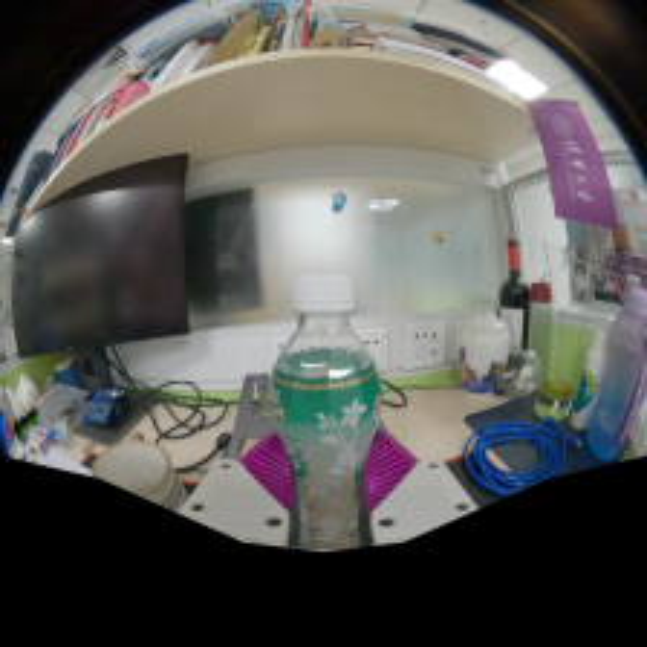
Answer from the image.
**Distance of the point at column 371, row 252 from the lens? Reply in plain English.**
The point at column 371, row 252 lies at roughly 43.4 centimeters from the camera.

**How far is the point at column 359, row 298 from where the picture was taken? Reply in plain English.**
The distance between the lens and the point at column 359, row 298 is 44.8 centimeters.

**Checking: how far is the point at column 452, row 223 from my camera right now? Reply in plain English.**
The z-distance from the camera to the point at column 452, row 223 is 42.8 centimeters.

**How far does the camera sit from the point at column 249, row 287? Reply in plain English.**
The camera sees the point at column 249, row 287 at a depth of 43.7 centimeters.

